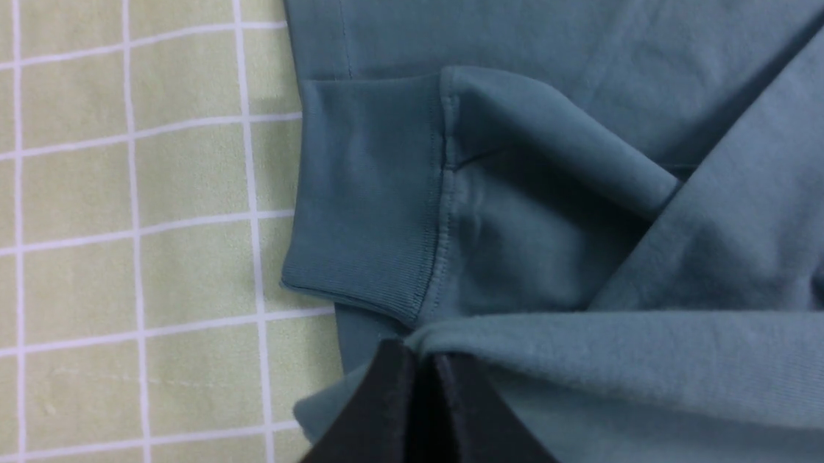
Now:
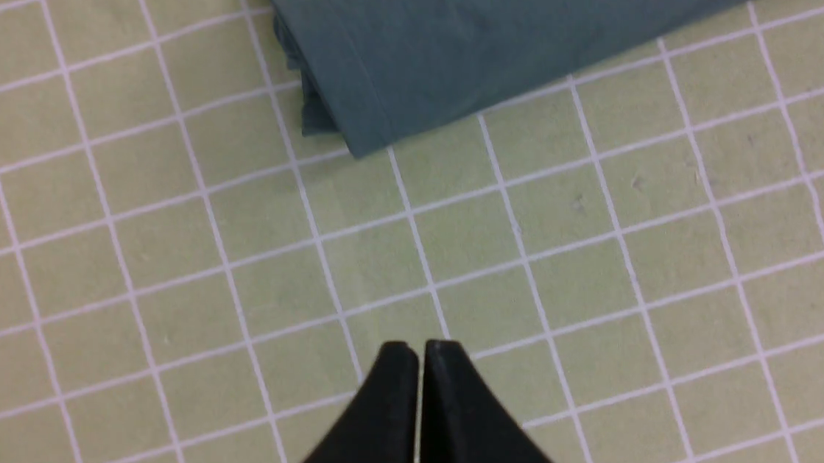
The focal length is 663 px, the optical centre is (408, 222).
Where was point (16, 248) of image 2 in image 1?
out of view
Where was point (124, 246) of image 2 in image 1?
[27, 385]
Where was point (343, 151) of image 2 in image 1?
[328, 311]
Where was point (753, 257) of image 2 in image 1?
out of view
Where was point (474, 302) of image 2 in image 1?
out of view
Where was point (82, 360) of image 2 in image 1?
out of view
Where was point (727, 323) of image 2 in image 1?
out of view
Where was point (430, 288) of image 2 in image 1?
out of view
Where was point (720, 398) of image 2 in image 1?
out of view
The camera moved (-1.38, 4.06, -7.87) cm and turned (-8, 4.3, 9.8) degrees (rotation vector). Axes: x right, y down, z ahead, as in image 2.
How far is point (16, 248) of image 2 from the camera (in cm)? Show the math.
Same point in image 1: out of view, so can't triangulate
Estimated depth: about 32.9 cm
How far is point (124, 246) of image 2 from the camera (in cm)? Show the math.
Same point in image 1: (27, 385)
Lens distortion: small
With the camera's turn undone = (27, 385) rotated by (8, -4.3, -9.8) degrees = (-2, 362)
Parallax in x = -2 - 124 = -126 px
Pixels from centre = -2 - 408 = -410 px
Depth = (focal length * move right - pixels from centre * move ahead) / parallax = (663 * (-1.38) - (-410) * (-7.87)) / (-126) = (-914.94 - 3226.7) / (-126) = -4141.64 / (-126) = 32.9 cm
